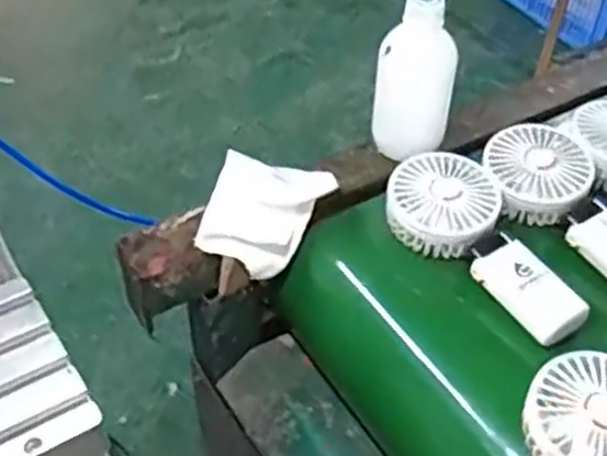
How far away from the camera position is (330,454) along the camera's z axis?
65.8 cm

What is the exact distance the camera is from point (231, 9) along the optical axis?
7.575 feet

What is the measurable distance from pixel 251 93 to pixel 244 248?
4.930ft

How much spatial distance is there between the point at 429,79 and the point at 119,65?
5.182 feet

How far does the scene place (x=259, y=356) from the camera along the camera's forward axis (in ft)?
2.390

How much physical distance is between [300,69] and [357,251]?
1.529 meters

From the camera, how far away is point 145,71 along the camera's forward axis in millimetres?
2096

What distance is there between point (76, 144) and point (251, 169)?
52.77 inches

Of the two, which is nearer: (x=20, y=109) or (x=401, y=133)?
(x=401, y=133)

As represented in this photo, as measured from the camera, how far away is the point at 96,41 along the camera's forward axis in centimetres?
215.0

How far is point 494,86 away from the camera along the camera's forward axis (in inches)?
82.47

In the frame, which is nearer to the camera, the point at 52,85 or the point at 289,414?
the point at 289,414

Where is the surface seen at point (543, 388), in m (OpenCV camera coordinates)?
(0.153, 0.102, 0.503)

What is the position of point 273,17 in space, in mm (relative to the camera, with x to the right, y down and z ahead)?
(-86, -611, 2308)

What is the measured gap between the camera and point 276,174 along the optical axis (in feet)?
2.120

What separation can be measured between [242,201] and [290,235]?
0.051m

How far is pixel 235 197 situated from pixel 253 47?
1.622 metres

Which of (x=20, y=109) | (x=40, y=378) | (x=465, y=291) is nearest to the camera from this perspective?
(x=40, y=378)

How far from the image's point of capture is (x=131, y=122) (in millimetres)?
1966

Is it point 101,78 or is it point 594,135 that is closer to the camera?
point 594,135

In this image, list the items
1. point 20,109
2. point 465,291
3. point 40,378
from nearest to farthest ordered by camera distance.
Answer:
point 40,378
point 465,291
point 20,109

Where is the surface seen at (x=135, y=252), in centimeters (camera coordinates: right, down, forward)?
(-13.4, 1.9, 62.7)

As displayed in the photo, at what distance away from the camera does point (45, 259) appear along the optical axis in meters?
1.602
